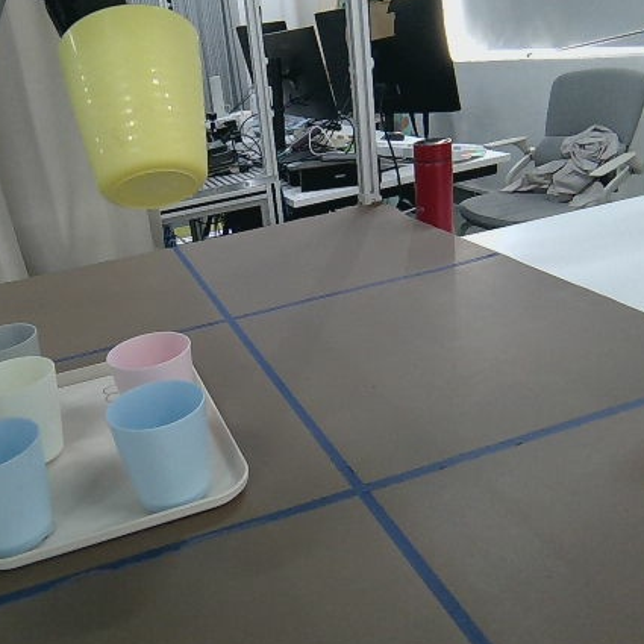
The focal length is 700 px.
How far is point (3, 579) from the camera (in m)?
0.501
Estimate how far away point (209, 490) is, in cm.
56.7
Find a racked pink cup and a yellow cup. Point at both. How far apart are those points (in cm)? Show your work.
Racked pink cup: at (156, 355), depth ≈ 65.5 cm
Yellow cup: at (129, 58), depth ≈ 41.4 cm
Gap in the image plane ≈ 18.8 cm
Depth gap = 65.5 − 41.4 = 24.1 cm
Distance = √(gap in the image plane² + depth gap²) = √(18.8² + 24.1²) = 30.6 cm
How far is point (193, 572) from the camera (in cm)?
48.3
